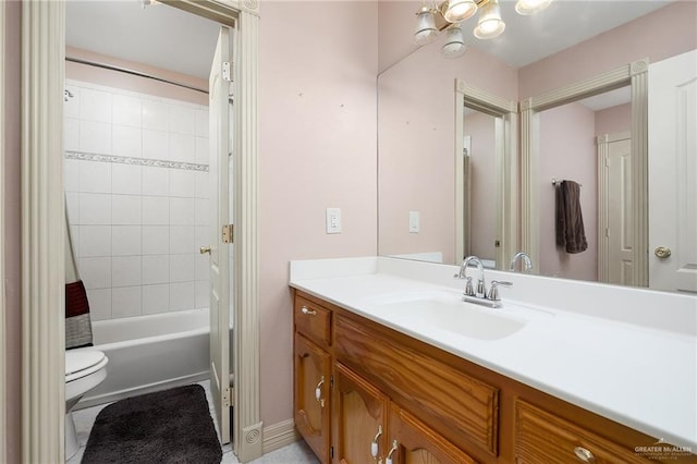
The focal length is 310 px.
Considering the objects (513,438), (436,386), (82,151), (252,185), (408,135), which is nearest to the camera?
(513,438)

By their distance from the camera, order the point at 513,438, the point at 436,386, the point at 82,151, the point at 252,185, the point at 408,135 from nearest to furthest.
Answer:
1. the point at 513,438
2. the point at 436,386
3. the point at 252,185
4. the point at 408,135
5. the point at 82,151

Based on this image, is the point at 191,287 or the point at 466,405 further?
the point at 191,287

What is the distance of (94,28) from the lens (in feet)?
6.94

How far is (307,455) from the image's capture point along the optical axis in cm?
144

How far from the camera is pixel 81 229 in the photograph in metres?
2.37

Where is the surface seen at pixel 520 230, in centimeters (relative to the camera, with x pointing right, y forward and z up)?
(64, 117, 1)

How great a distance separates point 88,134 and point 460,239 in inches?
110

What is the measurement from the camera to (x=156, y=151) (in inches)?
104

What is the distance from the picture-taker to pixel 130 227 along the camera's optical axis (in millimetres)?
2531

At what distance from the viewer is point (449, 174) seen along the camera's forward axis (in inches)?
59.1

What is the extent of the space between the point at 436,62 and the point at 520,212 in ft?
2.81

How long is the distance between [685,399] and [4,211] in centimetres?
162

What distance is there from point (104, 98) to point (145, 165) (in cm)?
55

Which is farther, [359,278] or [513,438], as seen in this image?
[359,278]

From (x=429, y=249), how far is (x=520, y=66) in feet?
2.76

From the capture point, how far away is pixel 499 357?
62 centimetres

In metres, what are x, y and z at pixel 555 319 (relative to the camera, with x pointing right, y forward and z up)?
(0.60, 0.90, -0.25)

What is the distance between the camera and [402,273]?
161 centimetres

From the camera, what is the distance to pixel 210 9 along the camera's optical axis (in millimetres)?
1316

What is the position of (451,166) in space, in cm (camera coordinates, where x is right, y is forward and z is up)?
(49, 148, 31)

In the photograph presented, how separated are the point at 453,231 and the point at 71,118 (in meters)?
2.83

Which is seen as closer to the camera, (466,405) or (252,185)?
(466,405)
